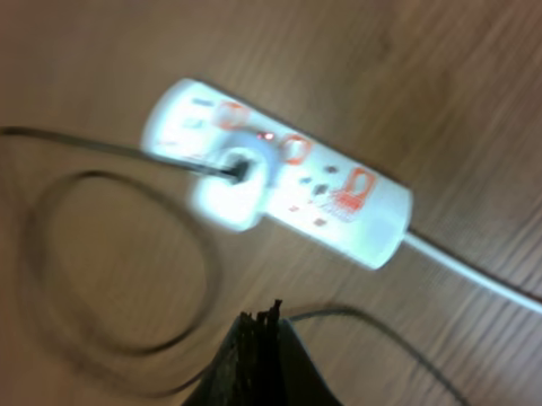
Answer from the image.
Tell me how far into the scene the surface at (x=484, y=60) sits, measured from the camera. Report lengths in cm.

Estimated at 27.3 cm.

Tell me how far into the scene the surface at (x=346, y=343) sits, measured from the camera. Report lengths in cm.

Estimated at 33.1 cm.

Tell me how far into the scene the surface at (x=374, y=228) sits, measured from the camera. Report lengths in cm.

Estimated at 28.3 cm.

